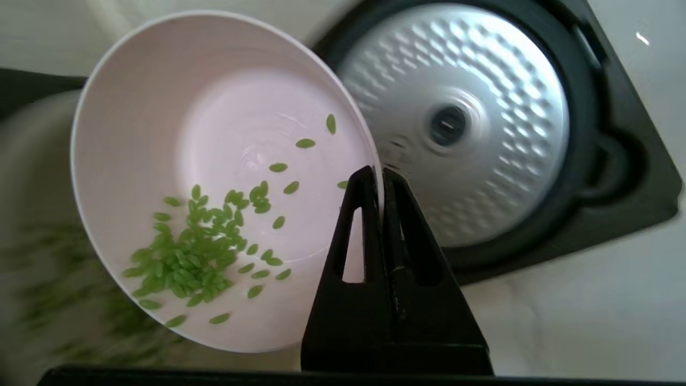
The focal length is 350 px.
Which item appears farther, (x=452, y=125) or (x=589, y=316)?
(x=589, y=316)

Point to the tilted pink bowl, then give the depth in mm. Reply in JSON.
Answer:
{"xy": [161, 107], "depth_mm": 157}

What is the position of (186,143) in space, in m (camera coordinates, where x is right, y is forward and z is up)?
(-0.080, 0.173, 0.025)

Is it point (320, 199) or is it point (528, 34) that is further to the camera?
point (528, 34)

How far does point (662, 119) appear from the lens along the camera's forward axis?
305mm

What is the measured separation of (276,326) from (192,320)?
0.123 feet

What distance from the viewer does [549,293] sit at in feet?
1.412

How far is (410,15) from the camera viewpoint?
285mm

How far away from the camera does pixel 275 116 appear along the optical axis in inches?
6.54

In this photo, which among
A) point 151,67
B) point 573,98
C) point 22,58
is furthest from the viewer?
point 22,58

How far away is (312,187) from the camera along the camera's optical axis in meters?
0.172

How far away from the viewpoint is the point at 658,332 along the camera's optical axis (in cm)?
40.9

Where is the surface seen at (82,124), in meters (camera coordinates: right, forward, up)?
(-0.106, 0.138, 0.027)

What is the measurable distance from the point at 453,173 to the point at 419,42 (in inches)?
4.45

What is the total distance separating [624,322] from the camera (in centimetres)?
41.7

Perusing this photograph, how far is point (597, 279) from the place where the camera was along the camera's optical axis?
41.3 centimetres

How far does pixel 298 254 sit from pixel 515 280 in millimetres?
356

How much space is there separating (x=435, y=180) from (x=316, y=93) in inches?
6.83
